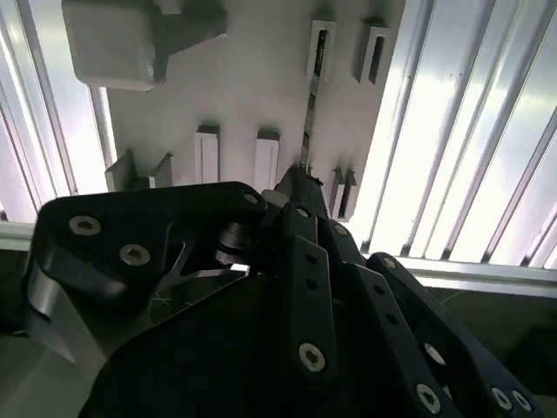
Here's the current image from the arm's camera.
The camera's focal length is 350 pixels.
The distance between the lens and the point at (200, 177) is 28.3 cm.
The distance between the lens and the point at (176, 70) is 25.0 cm.
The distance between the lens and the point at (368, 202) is 30.9 cm.
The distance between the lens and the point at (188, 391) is 5.6 cm.
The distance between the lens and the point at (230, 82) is 25.2 cm.
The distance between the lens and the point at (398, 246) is 33.4 cm.
